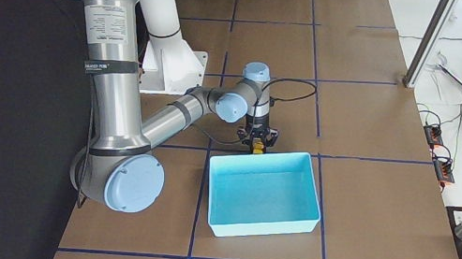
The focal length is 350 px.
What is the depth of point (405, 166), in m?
1.218
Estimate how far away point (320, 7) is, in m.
1.786
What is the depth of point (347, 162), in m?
1.224
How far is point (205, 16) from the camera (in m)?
1.726
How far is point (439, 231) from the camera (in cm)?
107.2
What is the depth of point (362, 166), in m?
1.215
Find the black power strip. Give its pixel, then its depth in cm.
(442, 166), 128.5 cm
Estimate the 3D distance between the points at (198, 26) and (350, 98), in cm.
83.2
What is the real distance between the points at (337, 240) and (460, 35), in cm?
144.8
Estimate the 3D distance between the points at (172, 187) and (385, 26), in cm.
129.4
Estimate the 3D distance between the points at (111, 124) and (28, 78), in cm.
53.9
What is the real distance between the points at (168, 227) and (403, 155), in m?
0.849
